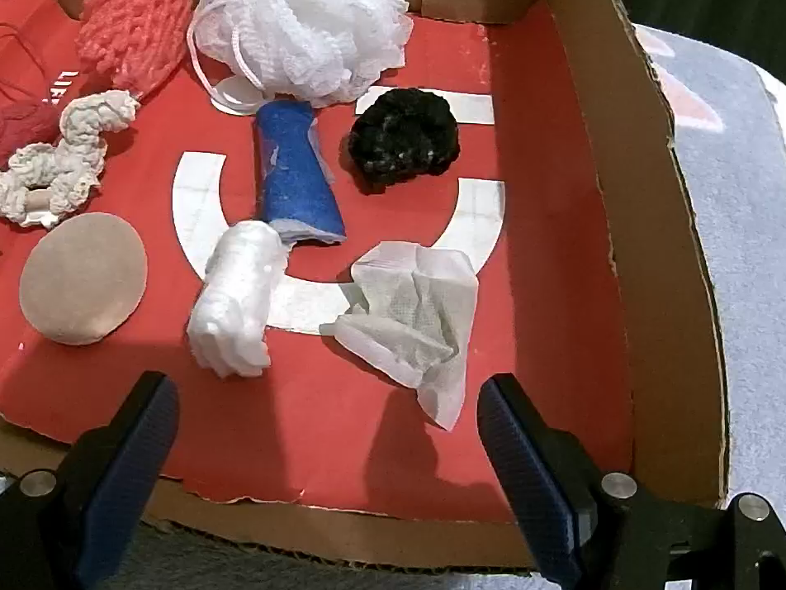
depth of the blue roll located at (298, 203)
(a) 1.3 inches
(b) 7.0 inches
(c) 2.3 inches
(d) 4.0 inches
Answer: b
What is the real-world size of the white cotton wad located at (248, 263) at its longest?
(a) 2.0 inches
(b) 7.3 inches
(c) 3.8 inches
Answer: a
What gripper opening do I need for the blue roll located at (298, 203)?
(a) 1.0 inches
(b) 7.9 inches
(c) 4.0 inches
(d) 2.0 inches
Answer: a
Would you say the white cotton wad located at (248, 263) is wider than 1.7 inches?
(a) No
(b) Yes
Answer: a
